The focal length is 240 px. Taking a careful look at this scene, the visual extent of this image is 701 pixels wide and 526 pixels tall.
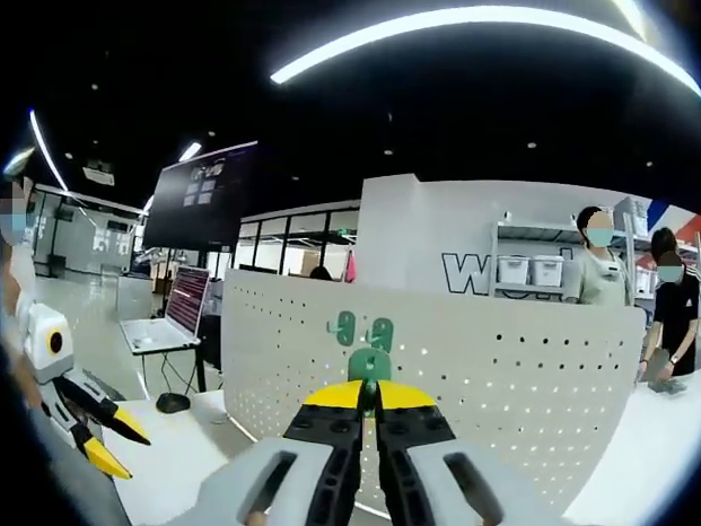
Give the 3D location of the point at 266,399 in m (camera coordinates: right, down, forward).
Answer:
(-0.156, 0.245, 0.366)

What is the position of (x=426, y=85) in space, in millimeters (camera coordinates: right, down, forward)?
(634, -1591, 1610)

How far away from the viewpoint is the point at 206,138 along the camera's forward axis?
2333 millimetres

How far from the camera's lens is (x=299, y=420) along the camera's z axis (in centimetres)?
6.6

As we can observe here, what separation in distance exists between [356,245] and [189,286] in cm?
246.4

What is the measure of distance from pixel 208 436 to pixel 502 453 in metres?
0.545

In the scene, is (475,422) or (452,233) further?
(452,233)

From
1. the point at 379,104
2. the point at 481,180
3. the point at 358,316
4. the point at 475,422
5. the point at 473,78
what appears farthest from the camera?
the point at 481,180

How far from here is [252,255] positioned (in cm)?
534.0

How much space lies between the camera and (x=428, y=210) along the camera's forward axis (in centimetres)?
285.0

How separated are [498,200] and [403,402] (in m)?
2.969

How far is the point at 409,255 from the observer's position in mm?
2716

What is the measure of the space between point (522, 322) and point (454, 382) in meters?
0.094

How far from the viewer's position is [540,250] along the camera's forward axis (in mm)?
2021

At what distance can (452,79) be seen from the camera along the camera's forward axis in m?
1.448

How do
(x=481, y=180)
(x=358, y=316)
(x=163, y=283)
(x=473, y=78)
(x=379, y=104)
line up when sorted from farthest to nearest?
(x=163, y=283) > (x=481, y=180) > (x=379, y=104) > (x=473, y=78) > (x=358, y=316)

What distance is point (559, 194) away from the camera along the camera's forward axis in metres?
1.922

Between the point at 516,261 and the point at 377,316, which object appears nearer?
the point at 377,316

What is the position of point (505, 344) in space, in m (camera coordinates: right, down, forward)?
(0.152, 0.081, 0.191)

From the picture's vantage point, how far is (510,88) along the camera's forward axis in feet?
4.149

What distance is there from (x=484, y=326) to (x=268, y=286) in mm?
331

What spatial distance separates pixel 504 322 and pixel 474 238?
2.649 metres

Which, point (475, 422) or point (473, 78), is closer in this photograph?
point (475, 422)
